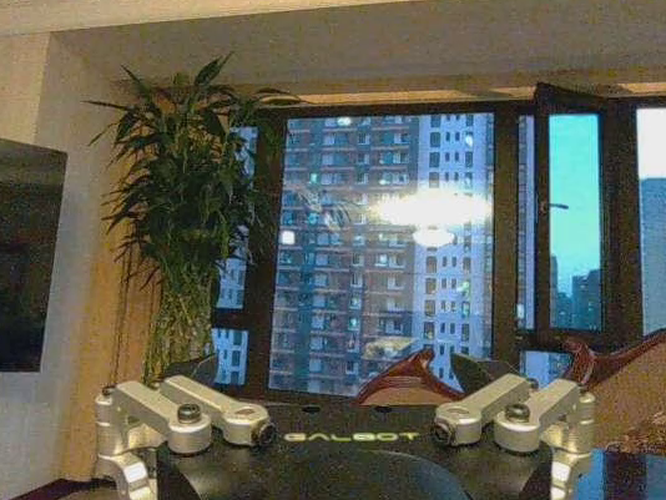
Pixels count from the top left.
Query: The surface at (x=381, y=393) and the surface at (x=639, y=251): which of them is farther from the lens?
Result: the surface at (x=639, y=251)
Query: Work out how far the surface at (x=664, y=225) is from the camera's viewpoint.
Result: Estimated at 257 cm.
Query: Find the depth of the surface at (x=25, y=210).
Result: That's 187 cm.
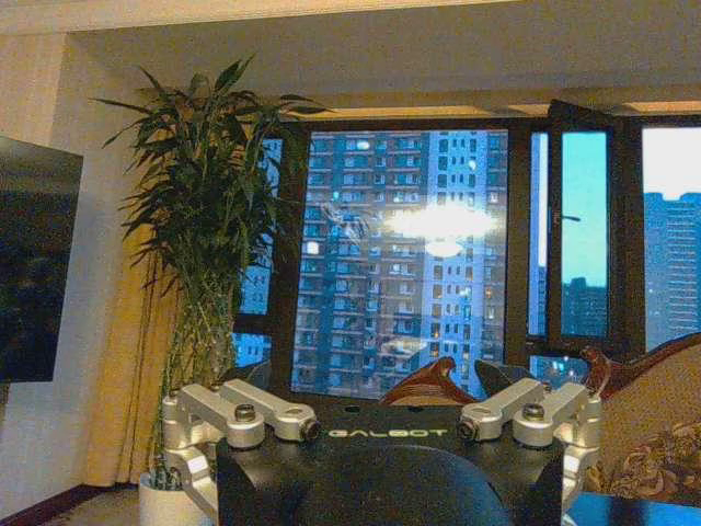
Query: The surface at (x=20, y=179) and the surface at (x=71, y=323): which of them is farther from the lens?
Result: the surface at (x=71, y=323)
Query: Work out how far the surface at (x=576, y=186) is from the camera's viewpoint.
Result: Estimated at 239 cm.
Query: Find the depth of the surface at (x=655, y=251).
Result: That's 232 cm.
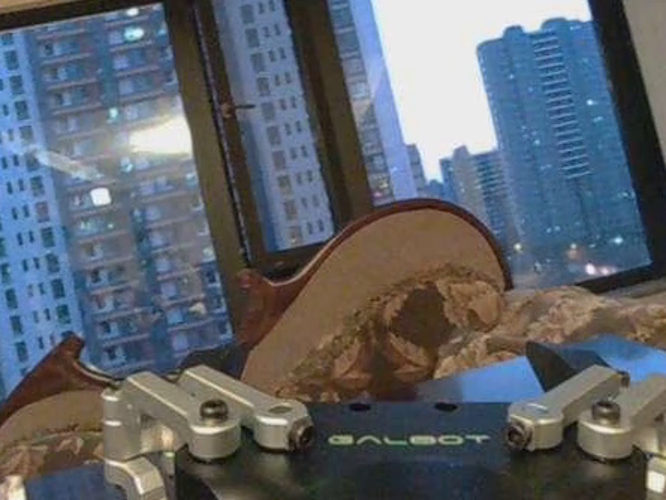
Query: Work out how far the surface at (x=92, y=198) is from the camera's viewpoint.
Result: Estimated at 252 cm.
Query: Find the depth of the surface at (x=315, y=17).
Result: That's 252 cm.
